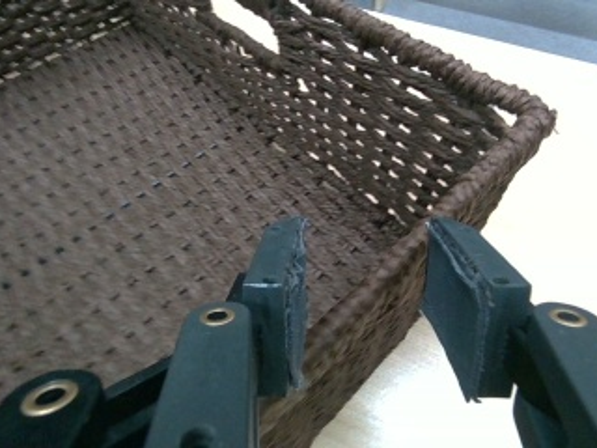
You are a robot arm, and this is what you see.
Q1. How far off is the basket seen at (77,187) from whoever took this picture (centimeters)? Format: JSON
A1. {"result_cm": 27.2}

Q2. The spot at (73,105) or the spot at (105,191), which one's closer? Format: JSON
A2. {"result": "spot at (105,191)"}

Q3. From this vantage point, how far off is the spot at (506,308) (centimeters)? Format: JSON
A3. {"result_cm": 6.7}

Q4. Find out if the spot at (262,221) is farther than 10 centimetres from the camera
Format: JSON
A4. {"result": true}

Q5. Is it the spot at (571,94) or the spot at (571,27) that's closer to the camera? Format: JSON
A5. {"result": "spot at (571,94)"}

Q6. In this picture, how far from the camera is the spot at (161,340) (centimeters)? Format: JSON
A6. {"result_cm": 21.3}

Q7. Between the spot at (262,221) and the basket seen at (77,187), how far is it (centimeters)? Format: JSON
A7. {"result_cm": 12.4}

